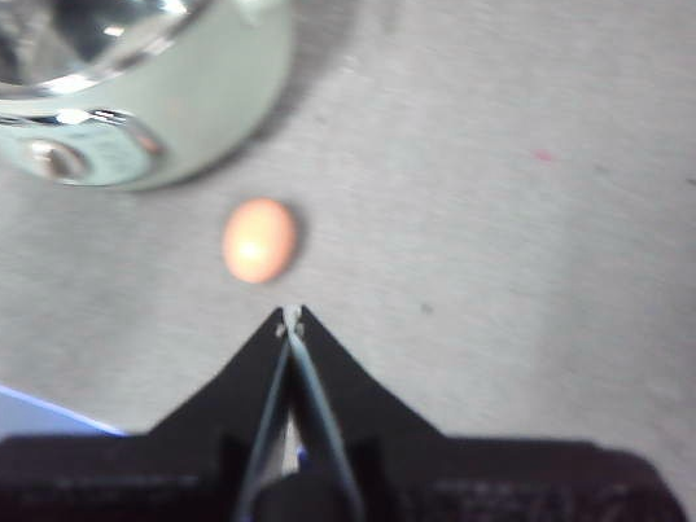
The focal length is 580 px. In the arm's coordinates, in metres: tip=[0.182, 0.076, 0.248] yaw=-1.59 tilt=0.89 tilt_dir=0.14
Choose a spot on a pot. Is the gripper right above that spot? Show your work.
Pot: pixel (145, 95)
Going straight down, the gripper lands at: (362, 451)
Error right in the image ≈ -0.111 m
Error up in the image ≈ 0.182 m
Image right, in the arm's axes = (cos(yaw), sin(yaw)) = (cos(-1.59), sin(-1.59)) = (-0.019, -1.000)
Image up, in the arm's axes = (-sin(yaw), cos(yaw)) = (1.000, -0.019)
Move = error right × image right + error up × image up = -0.111 × (-0.019, -1.000) + 0.182 × (1.000, -0.019) = (0.184, 0.108) m
Goal = tip + move = (0.182, 0.076) + (0.184, 0.108) = (0.366, 0.184) m
Length of the move = √(0.184² + 0.108²) = 0.213 m
Lined up (within 0.02 m)? 0.213 ≥ 0.02, so no
